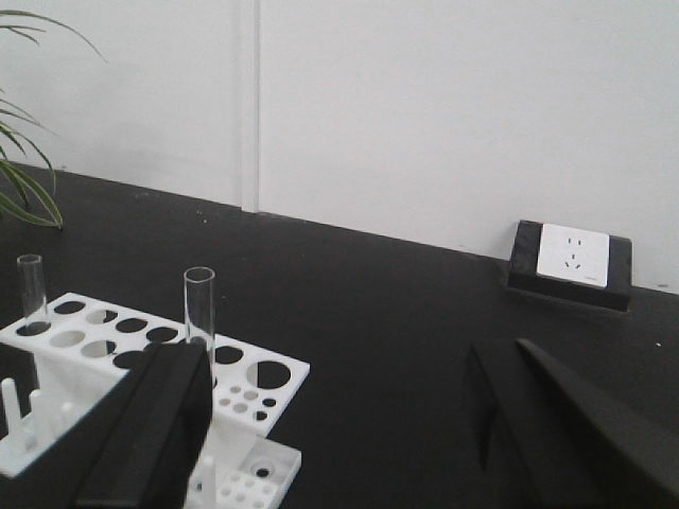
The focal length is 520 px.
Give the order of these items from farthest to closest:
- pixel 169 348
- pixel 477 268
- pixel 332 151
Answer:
pixel 332 151 → pixel 477 268 → pixel 169 348

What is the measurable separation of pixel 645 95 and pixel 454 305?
0.354 m

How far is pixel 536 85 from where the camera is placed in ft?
2.277

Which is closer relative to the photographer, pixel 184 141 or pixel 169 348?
pixel 169 348

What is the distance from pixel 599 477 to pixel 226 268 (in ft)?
2.144

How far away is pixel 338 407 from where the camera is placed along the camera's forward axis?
47.6 cm

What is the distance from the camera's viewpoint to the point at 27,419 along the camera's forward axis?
0.424 metres

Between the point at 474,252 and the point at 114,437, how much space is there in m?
0.763

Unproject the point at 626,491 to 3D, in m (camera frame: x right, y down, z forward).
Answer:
(0.038, 0.034, 0.070)

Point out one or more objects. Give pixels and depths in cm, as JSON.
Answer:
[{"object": "wider tube", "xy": [198, 313], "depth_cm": 31.6}]

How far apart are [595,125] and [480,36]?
191mm

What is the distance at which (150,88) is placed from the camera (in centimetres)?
88.7

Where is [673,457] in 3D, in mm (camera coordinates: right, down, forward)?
(46, 30, 72)

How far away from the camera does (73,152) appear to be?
99.3cm

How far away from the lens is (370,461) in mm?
420

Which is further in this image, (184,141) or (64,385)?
(184,141)

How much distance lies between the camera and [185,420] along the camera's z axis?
0.094 m

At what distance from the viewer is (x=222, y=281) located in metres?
0.672
